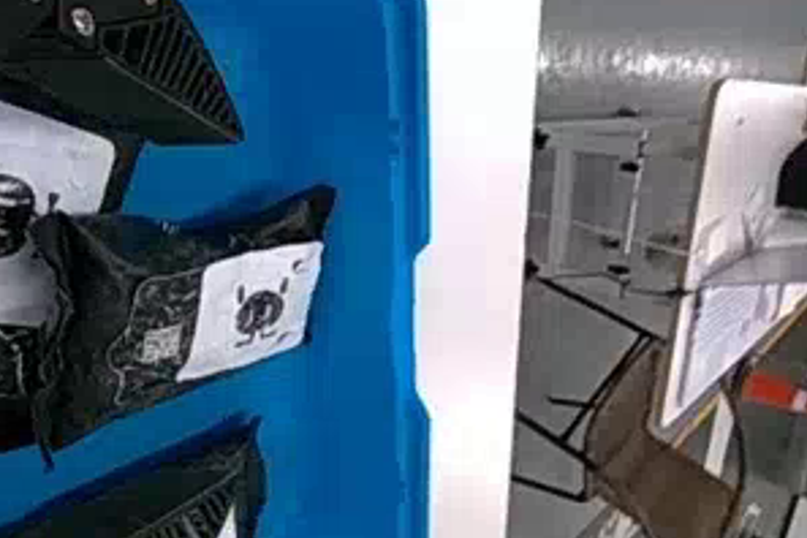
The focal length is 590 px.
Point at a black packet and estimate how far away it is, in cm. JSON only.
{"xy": [183, 297], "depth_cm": 19.9}
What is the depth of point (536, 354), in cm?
210.4
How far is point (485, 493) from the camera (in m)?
0.520
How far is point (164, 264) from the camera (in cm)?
19.1
